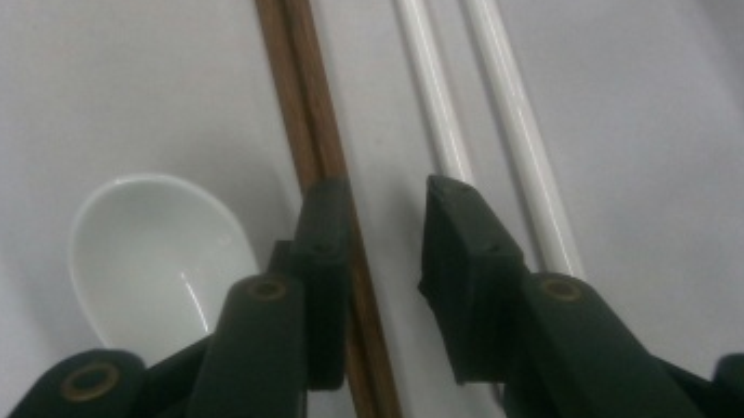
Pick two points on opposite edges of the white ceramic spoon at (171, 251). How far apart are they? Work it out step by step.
Real span: about 4.1 cm
Edge pixels: (79, 301), (235, 217)
Span in pixels = sqrt((235 - 79)^2 + (301 - 217)^2) = 177 px
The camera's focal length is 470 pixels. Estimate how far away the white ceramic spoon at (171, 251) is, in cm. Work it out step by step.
Depth = focal length * real span / span in pixels = 470 * 4.1 / 177 = 10.9 cm
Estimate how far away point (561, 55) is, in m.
0.121
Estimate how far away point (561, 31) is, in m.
0.121
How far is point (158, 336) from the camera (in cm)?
10.9
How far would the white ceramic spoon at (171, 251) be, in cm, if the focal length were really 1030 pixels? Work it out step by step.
Depth = focal length * real span / span in pixels = 1030 * 4.1 / 177 = 23.9 cm
